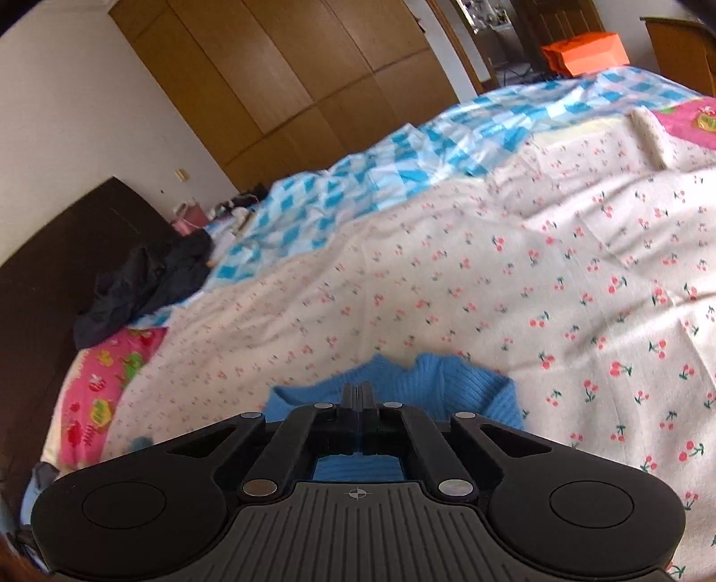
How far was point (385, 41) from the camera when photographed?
1.530 meters

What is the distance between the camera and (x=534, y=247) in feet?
0.974

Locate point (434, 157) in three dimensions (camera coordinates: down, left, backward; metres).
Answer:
(-0.336, -0.167, -0.671)

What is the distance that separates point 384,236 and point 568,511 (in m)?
0.426

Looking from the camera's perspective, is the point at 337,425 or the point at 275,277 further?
the point at 275,277

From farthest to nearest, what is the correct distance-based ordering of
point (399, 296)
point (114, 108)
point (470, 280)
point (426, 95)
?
1. point (426, 95)
2. point (114, 108)
3. point (399, 296)
4. point (470, 280)

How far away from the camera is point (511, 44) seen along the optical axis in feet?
9.940

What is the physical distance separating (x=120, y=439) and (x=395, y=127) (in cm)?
212.1

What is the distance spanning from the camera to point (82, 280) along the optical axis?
88.1cm

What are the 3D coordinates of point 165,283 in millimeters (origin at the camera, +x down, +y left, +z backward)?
(-73, 531, -810)

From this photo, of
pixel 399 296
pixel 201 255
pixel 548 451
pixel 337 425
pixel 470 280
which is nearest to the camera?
pixel 548 451

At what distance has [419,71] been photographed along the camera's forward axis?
165.5 centimetres

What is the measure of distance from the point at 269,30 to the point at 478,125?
173.8 cm

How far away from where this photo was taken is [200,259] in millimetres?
947

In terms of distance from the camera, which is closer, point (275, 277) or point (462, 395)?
point (462, 395)

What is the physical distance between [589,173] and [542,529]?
45.9 cm

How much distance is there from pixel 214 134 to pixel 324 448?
2443 millimetres

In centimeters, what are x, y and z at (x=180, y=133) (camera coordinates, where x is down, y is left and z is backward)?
(-119.1, 120.2, -179.1)

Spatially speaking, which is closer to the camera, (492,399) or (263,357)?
(492,399)

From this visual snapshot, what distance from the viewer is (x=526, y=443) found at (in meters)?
0.070

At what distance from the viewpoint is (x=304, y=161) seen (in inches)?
81.69

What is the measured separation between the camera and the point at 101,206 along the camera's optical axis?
41.67 inches

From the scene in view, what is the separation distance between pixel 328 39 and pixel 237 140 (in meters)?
0.911
